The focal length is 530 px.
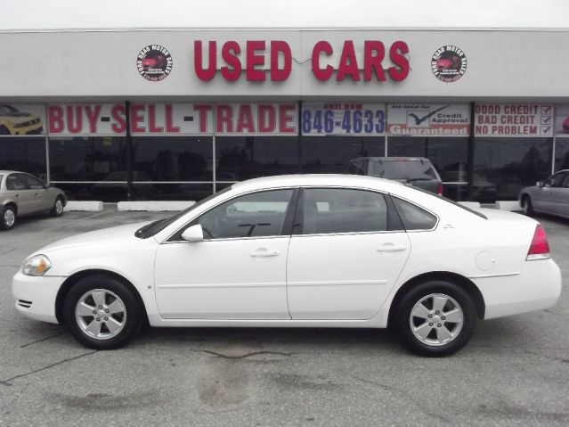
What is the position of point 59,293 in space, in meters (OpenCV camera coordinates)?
(-1.99, 0.71, 4.67)

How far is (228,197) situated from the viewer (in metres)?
4.70

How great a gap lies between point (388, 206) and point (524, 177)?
1435cm

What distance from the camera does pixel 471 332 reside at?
14.6 ft

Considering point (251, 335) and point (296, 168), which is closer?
point (251, 335)

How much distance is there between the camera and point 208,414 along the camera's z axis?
3.53m

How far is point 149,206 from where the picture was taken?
54.4 feet

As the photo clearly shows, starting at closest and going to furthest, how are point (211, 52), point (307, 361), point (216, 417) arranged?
point (216, 417) → point (307, 361) → point (211, 52)

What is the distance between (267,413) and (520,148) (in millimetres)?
16004

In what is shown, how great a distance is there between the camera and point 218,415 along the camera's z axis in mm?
3510

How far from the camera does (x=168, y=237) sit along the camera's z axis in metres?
4.60

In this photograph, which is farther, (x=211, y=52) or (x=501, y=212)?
(x=211, y=52)

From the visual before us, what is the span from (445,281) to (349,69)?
11.4m

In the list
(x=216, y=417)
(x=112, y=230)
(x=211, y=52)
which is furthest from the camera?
(x=211, y=52)

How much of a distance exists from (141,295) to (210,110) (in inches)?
515

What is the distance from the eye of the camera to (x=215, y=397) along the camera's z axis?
149 inches

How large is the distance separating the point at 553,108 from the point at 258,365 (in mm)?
16006

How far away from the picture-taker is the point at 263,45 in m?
14.9

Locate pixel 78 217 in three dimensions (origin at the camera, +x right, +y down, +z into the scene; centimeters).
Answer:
(-586, 10, 1508)

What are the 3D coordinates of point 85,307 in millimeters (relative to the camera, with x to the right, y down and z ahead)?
(-1740, 823, 4619)

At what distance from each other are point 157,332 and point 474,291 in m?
2.96

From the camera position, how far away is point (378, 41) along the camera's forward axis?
14880mm

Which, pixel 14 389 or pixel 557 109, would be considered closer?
pixel 14 389
